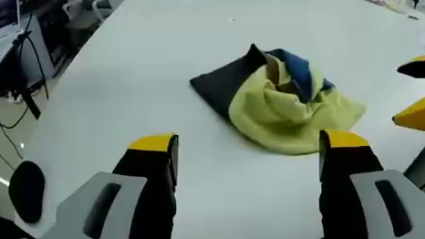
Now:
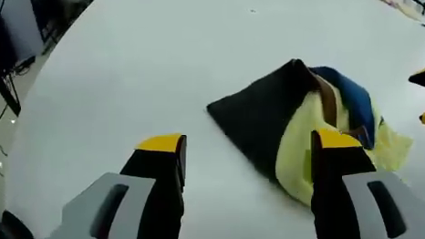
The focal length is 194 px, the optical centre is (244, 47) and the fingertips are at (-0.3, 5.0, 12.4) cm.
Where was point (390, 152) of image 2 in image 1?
[339, 113]
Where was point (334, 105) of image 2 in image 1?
[277, 71]
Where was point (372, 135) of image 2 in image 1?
[309, 92]
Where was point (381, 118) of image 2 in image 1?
[327, 83]
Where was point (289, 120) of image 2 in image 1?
[244, 84]
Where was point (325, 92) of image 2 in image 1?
[270, 63]
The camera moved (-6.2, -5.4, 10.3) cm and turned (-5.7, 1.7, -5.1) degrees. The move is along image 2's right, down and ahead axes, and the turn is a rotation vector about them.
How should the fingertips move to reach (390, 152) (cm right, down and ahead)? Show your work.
In image 1: (339, 113)
Lens distortion: too large to triangulate
Depth ≈ 17.5 cm
Right of the camera ≈ 19.8 cm
Down from the camera ≈ 14.2 cm
Offset = (right, down, depth) - fingertips = (19.8, 14.2, 17.5) - (-0.3, 5.0, 12.4) = (20.1, 9.2, 5.1) cm
Between the fingers? no
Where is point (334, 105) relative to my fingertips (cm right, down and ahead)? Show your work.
In image 1: (277, 71)
Lens distortion: too large to triangulate
Depth ≈ 19.7 cm
Right of the camera ≈ 10.3 cm
Down from the camera ≈ 6.6 cm
Offset = (right, down, depth) - fingertips = (10.3, 6.6, 19.7) - (-0.3, 5.0, 12.4) = (10.6, 1.6, 7.3) cm
Between the fingers? no
